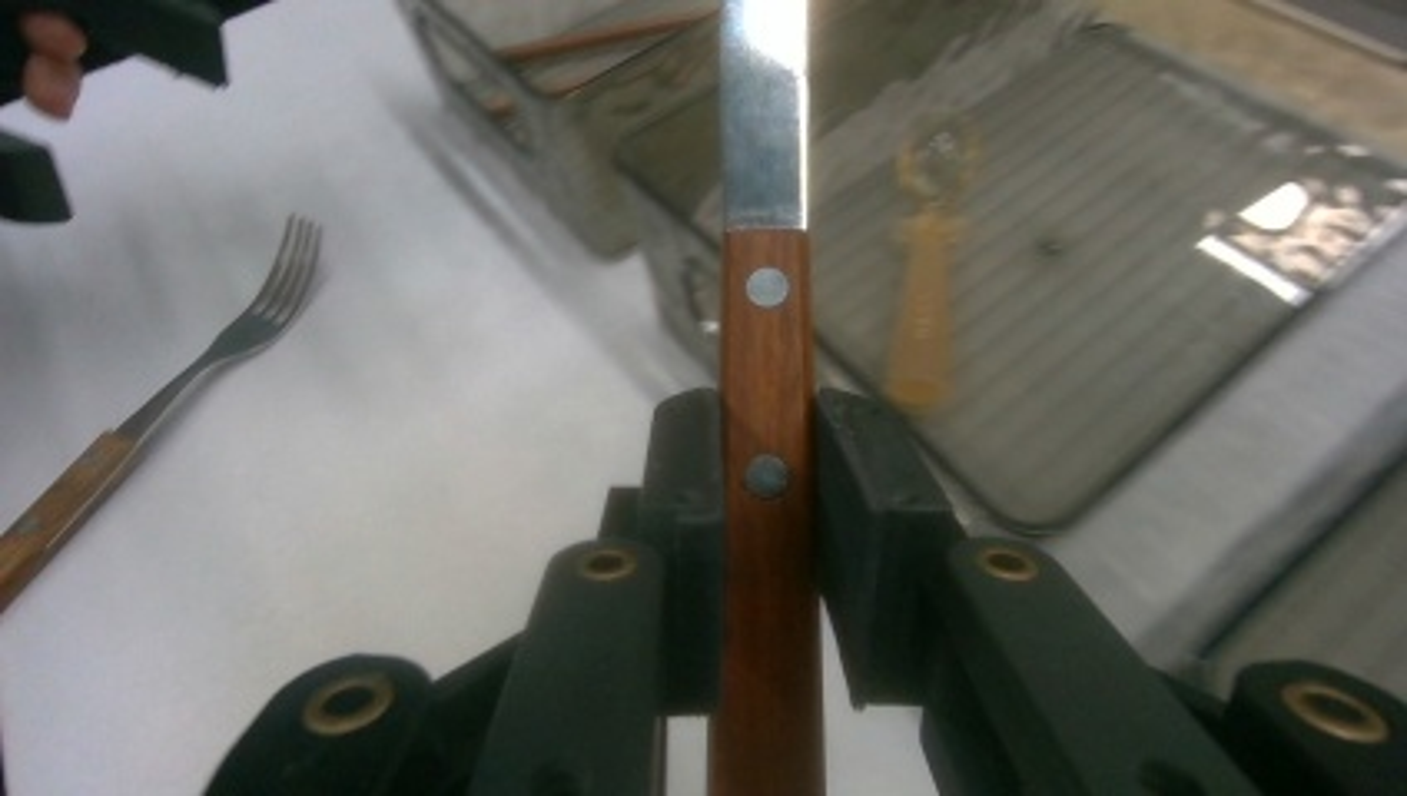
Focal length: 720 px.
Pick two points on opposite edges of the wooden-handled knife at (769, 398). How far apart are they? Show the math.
Physical span ≈ 1.1 cm
Edges: (725, 398), (811, 398)
Span in pixels = 811 − 725 = 86 px
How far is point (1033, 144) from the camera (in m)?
0.294
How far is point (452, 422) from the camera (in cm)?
25.5
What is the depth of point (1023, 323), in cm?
25.1
